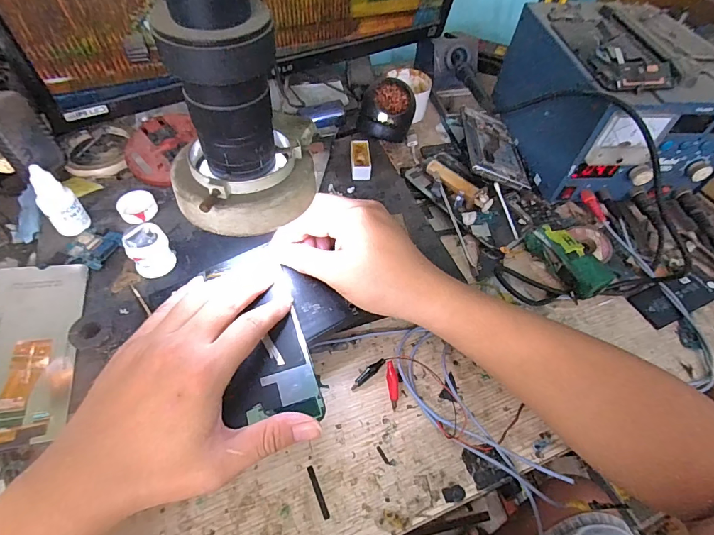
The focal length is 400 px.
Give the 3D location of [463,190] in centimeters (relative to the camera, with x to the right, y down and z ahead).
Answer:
(11.8, -8.5, 44.2)

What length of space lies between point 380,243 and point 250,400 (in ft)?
0.483

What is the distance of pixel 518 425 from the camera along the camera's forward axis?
12.94 inches

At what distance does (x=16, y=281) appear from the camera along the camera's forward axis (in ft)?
1.111

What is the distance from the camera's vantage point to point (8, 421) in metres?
0.277

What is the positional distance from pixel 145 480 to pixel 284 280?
17.4cm

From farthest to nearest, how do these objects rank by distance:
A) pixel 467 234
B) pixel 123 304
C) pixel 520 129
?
pixel 520 129 → pixel 467 234 → pixel 123 304

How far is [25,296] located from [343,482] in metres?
0.301

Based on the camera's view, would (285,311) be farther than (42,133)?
No

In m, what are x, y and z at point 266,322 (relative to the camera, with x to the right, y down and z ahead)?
(-0.066, 0.040, 0.294)

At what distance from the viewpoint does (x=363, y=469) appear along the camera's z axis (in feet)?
0.990

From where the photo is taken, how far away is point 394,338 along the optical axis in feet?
1.202

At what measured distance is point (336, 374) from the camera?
0.344 m

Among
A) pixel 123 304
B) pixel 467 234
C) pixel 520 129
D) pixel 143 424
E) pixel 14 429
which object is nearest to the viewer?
pixel 143 424

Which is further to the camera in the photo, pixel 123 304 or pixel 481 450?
pixel 123 304

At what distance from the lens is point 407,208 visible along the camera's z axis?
436 millimetres

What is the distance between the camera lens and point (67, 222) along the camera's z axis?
0.373m

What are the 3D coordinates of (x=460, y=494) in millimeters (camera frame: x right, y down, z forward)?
(76, 167, 295)

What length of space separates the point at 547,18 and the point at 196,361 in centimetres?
52.4

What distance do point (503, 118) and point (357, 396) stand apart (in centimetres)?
44.5

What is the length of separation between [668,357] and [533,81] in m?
0.340

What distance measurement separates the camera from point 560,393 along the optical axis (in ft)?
0.945

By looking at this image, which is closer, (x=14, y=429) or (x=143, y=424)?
(x=143, y=424)
